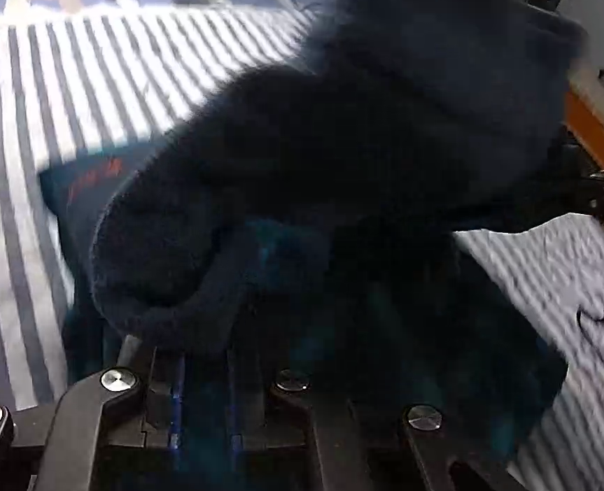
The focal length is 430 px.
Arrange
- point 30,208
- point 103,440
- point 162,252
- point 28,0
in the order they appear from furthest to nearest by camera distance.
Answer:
1. point 28,0
2. point 30,208
3. point 162,252
4. point 103,440

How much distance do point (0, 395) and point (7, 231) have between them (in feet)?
0.365

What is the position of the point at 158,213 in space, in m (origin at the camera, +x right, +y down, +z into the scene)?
(-0.028, -0.006, 0.082)

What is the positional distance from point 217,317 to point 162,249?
0.063 ft

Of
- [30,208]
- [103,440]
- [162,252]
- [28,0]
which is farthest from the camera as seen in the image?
[28,0]

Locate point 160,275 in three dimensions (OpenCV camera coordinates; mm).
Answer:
(-29, 6, 85)

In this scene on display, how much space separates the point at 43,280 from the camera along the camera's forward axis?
0.223 metres

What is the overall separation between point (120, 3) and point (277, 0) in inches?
11.74

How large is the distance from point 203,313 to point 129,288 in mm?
16

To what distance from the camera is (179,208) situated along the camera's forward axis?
8.3cm

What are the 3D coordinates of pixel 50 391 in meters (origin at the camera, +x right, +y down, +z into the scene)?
(-0.126, 0.082, 0.190)

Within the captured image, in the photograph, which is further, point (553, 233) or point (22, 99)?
point (553, 233)

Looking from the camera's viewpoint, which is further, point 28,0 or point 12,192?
point 28,0

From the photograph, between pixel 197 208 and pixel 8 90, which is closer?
pixel 197 208

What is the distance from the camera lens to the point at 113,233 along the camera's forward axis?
8.2 centimetres

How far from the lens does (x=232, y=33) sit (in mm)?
534

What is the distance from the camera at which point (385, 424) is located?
74 mm

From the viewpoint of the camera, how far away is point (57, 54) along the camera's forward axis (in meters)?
0.377

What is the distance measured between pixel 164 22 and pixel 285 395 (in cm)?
55.8

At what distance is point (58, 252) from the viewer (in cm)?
23.9

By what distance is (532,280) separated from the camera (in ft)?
1.361

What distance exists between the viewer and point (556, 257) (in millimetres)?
463

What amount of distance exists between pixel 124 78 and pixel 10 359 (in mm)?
318
